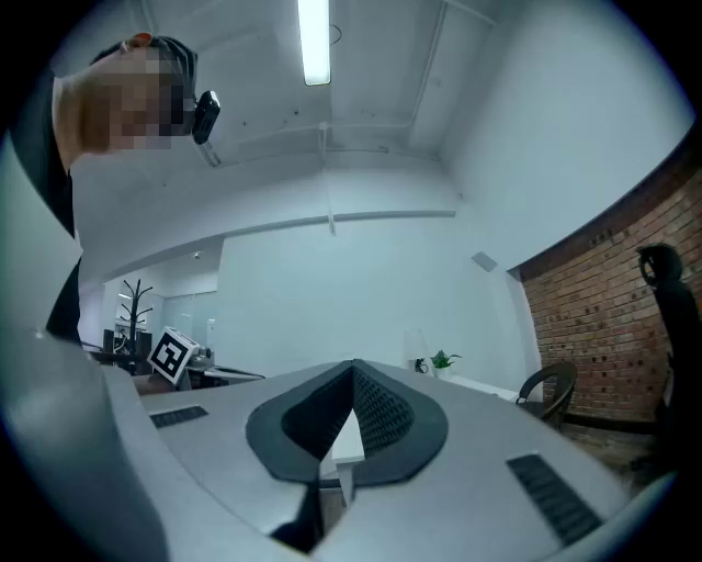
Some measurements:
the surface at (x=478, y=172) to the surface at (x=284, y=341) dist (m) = 2.24
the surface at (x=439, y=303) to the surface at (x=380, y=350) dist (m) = 0.59
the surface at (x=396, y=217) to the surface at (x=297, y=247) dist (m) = 0.92
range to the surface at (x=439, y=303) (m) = 1.21
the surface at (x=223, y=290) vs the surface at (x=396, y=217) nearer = surface at (x=223, y=290)
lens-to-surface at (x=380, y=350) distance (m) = 1.09
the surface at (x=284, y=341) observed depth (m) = 1.07
